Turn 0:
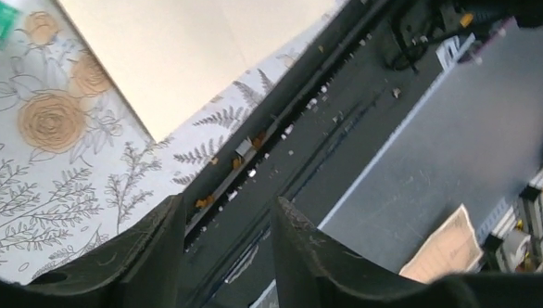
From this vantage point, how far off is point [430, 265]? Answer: 62.7 cm
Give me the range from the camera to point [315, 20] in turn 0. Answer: 33.6 cm
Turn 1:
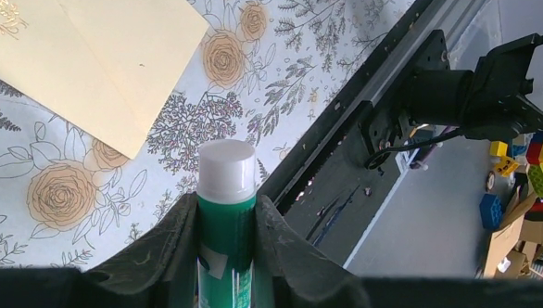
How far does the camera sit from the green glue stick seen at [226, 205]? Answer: 12.2 cm
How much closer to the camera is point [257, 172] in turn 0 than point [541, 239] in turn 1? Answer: 283.4 cm
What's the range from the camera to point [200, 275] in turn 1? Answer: 13.9 cm
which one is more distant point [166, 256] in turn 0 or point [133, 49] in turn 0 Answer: Point [133, 49] in turn 0
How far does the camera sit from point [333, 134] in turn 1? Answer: 41.4 cm
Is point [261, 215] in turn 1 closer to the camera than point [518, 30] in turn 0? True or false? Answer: True
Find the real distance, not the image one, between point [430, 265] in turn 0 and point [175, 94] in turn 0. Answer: 50.7 cm
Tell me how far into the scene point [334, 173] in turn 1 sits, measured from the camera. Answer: 41.4 cm
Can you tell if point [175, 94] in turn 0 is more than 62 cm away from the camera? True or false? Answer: False
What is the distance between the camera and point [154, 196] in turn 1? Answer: 26.7 cm
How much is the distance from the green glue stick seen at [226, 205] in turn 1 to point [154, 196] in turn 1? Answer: 16.0 cm
